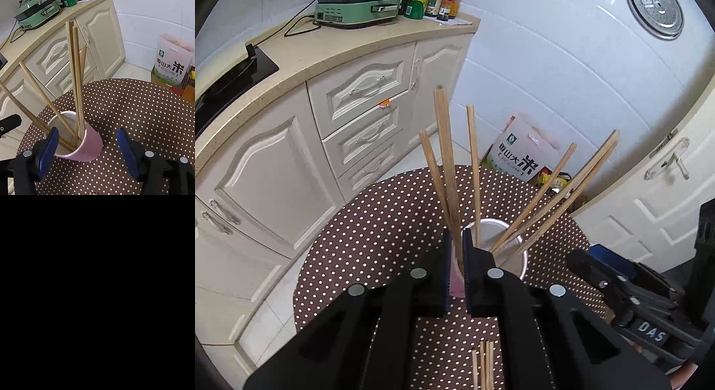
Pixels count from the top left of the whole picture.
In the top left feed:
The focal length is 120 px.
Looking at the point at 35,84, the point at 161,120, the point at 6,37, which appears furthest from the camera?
the point at 6,37

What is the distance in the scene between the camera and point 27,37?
0.596 meters

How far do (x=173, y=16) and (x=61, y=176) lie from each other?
0.963 meters

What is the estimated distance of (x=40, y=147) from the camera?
0.080 metres

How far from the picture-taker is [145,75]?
1.155 meters

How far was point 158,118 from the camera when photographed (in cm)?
25.7

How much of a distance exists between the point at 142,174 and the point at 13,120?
165 mm

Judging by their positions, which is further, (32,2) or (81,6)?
(81,6)

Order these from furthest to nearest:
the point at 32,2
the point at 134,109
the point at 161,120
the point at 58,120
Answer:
the point at 32,2
the point at 134,109
the point at 161,120
the point at 58,120

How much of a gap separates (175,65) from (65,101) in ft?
2.422

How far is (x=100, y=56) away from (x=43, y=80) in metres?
0.501

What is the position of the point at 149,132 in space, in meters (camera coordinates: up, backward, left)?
(-0.075, -0.249, -0.114)

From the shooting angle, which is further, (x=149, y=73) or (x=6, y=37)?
(x=149, y=73)

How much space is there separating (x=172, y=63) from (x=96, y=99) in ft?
2.207

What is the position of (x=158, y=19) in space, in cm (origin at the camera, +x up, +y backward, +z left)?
(53.2, -65.7, -42.7)

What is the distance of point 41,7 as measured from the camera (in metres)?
0.529

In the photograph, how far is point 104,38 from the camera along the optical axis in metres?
0.891

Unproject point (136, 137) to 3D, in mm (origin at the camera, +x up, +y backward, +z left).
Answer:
(-87, -251, -85)

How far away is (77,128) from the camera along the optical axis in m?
0.204

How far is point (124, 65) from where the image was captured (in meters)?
1.286

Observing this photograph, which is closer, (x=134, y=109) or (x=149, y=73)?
(x=134, y=109)

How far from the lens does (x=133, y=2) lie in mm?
667

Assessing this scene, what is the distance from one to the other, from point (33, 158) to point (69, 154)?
0.105 metres
